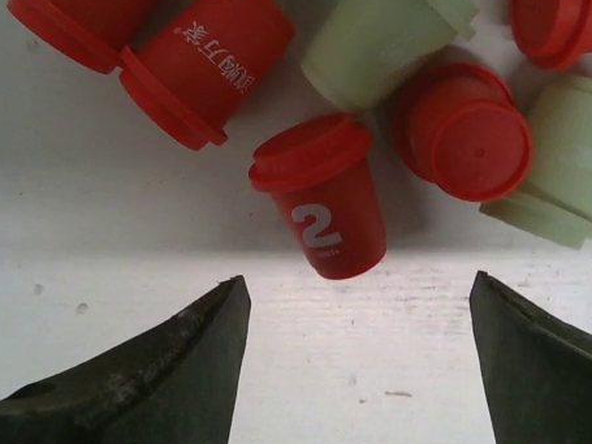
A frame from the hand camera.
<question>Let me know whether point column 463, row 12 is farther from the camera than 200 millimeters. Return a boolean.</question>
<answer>false</answer>
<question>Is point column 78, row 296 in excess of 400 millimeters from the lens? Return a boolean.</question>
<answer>false</answer>
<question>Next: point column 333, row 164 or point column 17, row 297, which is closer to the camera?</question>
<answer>point column 333, row 164</answer>
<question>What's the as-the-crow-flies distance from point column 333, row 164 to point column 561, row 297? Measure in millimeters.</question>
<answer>100 millimeters</answer>
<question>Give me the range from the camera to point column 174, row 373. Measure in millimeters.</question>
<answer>90 millimeters</answer>
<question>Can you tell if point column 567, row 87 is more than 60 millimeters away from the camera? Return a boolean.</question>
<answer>true</answer>
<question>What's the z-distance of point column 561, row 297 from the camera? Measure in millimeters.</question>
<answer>171 millimeters</answer>
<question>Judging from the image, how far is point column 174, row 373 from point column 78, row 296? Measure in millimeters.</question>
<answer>118 millimeters</answer>
